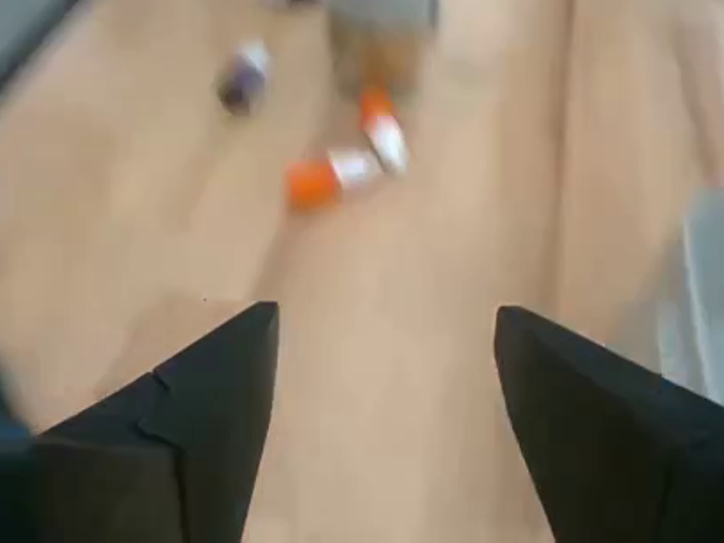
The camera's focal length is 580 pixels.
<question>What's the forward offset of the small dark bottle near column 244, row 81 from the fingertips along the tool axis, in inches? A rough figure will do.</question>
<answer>Roughly 10 inches ahead of the tips.</answer>
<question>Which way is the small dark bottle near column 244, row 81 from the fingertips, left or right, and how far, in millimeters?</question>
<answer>That's 69 millimeters to the left.</answer>
